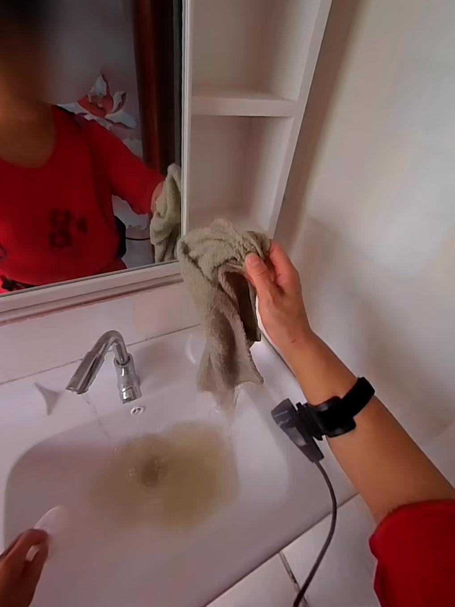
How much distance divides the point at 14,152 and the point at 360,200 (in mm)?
682

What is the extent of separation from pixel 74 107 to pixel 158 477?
1.384 m

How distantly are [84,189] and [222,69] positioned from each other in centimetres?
43.2

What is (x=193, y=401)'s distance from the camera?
0.804m

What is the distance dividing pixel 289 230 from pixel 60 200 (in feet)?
1.738

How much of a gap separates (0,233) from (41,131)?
0.238 m

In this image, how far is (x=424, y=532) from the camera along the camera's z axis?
10.38 inches

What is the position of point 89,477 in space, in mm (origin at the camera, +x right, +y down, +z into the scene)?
(-293, 369, 615)

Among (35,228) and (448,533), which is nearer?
(448,533)

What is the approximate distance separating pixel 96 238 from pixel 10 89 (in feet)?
1.050

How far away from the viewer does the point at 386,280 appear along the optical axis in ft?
1.449

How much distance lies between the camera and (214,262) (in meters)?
0.338

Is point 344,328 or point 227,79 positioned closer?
point 227,79

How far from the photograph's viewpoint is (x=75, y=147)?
64.6 centimetres

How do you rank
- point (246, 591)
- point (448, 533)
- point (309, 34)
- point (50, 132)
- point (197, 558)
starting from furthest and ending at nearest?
point (246, 591) > point (50, 132) > point (197, 558) > point (309, 34) > point (448, 533)

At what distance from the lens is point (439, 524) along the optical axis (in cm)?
26.1

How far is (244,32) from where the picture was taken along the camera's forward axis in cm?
39.1

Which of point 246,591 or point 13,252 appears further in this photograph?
point 246,591

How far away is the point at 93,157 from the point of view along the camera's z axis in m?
0.677

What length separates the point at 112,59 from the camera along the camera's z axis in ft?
3.780

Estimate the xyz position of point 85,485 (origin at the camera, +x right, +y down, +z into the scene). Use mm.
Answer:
(-295, 378, 601)

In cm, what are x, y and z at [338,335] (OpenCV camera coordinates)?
(20.3, 5.7, 52.9)

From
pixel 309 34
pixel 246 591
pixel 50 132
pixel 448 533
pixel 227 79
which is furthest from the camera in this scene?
pixel 246 591
